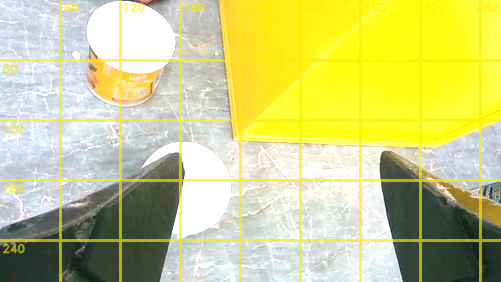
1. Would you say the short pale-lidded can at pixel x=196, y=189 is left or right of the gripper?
Left
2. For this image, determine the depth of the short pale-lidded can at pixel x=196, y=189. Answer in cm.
25.1 cm
